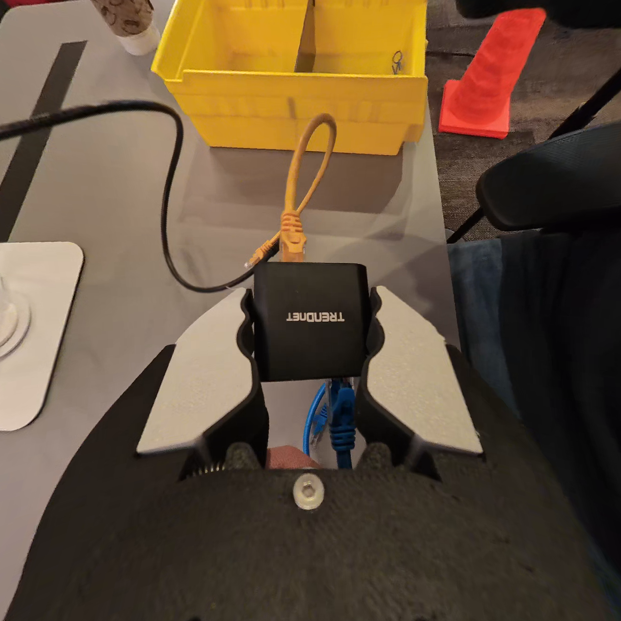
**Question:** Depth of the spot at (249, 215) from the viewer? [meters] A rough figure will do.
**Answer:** The spot at (249, 215) sits about 0.34 m away.

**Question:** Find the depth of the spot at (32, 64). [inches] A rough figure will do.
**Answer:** It's about 18 in away.

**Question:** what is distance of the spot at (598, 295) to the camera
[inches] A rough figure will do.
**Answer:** That's 9 in.

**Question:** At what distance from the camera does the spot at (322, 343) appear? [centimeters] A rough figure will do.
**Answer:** I'd estimate 11 cm.

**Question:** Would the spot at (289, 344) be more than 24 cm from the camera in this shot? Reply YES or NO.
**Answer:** NO

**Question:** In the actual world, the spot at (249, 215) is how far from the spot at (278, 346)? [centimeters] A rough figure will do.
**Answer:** About 28 cm.

